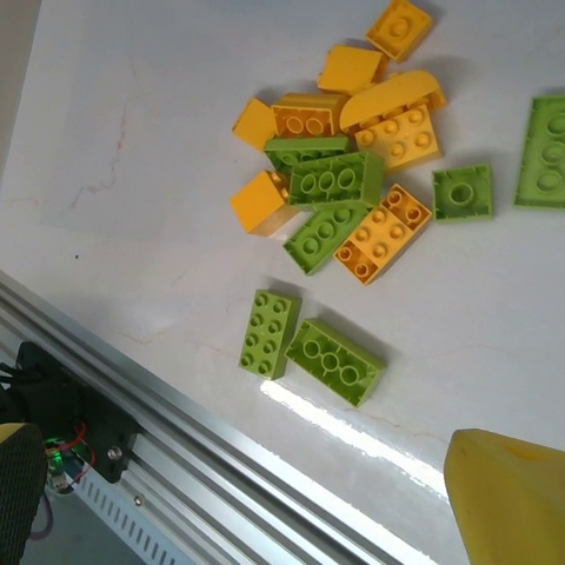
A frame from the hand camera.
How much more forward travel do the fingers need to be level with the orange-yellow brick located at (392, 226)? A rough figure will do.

about 8 in

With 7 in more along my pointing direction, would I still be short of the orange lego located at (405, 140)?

yep

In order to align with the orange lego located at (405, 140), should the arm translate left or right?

right

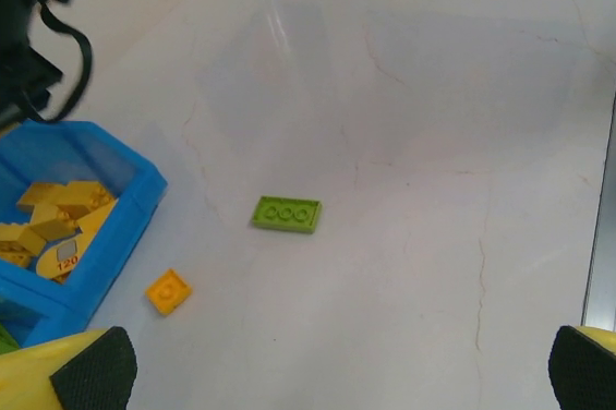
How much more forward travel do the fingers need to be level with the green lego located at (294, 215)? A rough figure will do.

about 12 in

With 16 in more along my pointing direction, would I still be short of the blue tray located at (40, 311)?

nope

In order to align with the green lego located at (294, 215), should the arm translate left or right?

left

